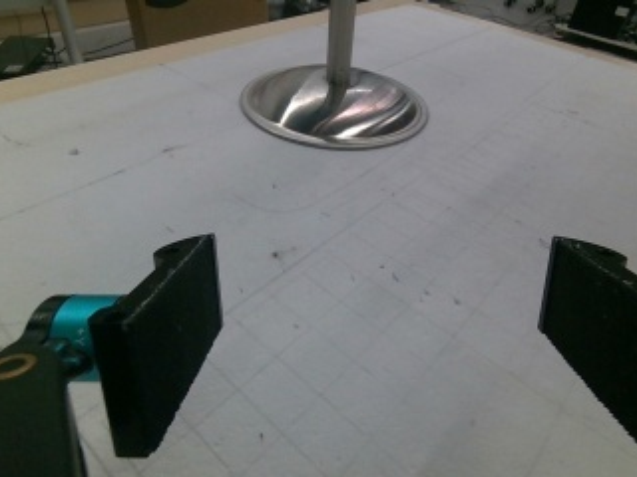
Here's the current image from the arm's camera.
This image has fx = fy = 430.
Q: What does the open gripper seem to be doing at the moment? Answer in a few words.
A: Hovering open above the table, task unclear
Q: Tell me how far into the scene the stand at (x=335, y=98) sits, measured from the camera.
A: approx. 0.34 m
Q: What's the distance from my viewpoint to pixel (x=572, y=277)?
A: approx. 0.09 m
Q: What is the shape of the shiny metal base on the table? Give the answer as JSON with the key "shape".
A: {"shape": "round"}
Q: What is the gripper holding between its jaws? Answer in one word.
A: Nothing
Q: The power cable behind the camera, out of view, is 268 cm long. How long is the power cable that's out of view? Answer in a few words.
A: 268 cm long
